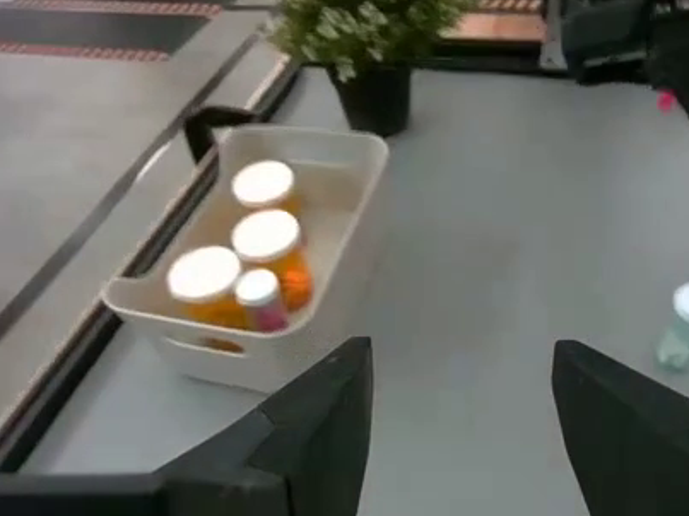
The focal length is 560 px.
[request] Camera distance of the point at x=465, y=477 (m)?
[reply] 0.313 meters.
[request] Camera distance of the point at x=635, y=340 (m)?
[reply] 0.351 meters.
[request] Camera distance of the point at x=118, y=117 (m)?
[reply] 2.374 meters.
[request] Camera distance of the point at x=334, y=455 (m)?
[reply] 0.076 meters.
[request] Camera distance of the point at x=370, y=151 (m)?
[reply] 0.430 meters.
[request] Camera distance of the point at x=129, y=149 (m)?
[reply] 2.201 meters.
